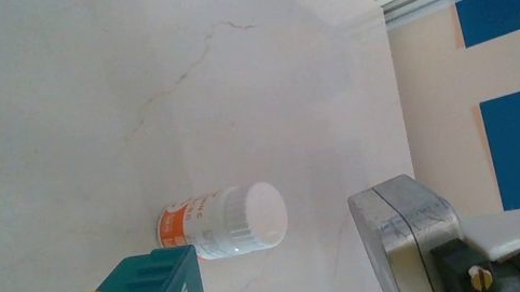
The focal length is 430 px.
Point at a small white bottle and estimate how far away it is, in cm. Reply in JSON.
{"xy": [228, 222], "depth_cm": 25.3}
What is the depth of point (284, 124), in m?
0.450
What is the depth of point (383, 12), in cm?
86.5
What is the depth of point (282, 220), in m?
0.273
